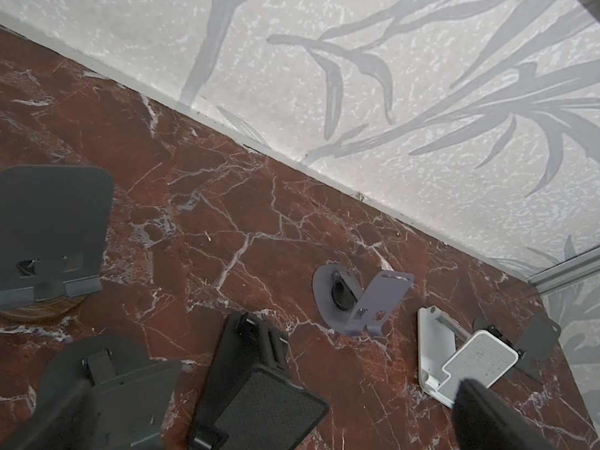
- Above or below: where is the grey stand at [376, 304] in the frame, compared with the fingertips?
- Above
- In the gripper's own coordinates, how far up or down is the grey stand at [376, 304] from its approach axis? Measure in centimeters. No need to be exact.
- 19 cm down
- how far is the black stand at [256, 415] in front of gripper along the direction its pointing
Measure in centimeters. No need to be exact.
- ~11 cm
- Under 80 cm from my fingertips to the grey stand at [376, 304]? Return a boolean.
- True
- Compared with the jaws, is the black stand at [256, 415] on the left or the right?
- Left
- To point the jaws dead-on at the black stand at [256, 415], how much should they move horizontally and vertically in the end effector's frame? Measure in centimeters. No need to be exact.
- 1 cm to the left; 17 cm down
